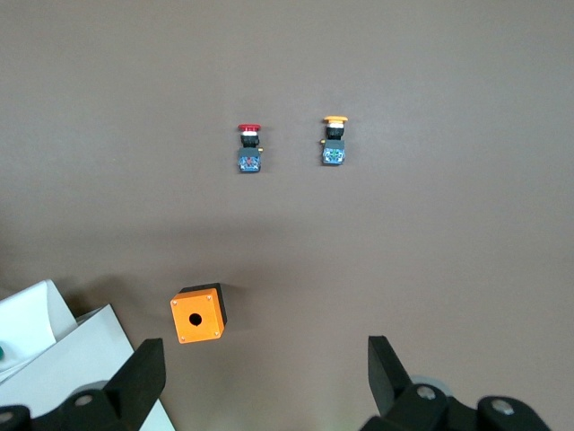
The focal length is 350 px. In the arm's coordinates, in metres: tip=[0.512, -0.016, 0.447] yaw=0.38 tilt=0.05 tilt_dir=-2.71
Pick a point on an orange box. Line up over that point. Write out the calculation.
Orange box: at (198, 309)
Spot straight below the gripper: (293, 220)
Gap right in the image ≈ -0.157 m
Gap up in the image ≈ -0.142 m
Image right, in the arm's axes = (cos(yaw), sin(yaw)) = (cos(0.38), sin(0.38)) = (0.929, 0.371)
Image up, in the arm's axes = (-sin(yaw), cos(yaw)) = (-0.371, 0.929)
Move = gap right · image right + gap up · image up = -0.157 · (0.929, 0.371) + (-0.142) · (-0.371, 0.929) = (-0.093, -0.190) m
New position = tip + move = (0.512, -0.016) + (-0.093, -0.190) = (0.419, -0.206) m
Length of the move = √((-0.093)² + (-0.190)²) = 0.212 m
Lined up already (within 0.02 m)? 0.212 ≥ 0.02, so no
